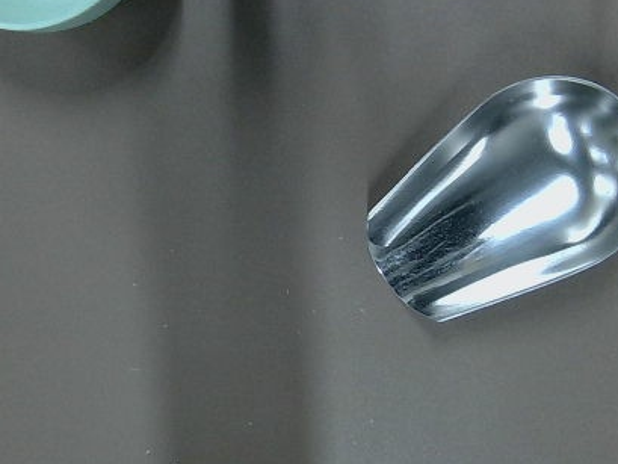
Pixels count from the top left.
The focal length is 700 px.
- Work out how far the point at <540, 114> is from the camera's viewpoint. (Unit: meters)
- Around 0.354 m.
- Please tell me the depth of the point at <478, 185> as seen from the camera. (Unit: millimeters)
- Around 365 mm.
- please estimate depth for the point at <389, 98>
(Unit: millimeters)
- Around 390 mm.
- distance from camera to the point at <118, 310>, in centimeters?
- Around 41.1 cm.
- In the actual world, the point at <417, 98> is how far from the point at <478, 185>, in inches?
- Around 2.4 in.
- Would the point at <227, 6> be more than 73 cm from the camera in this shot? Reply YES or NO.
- NO.
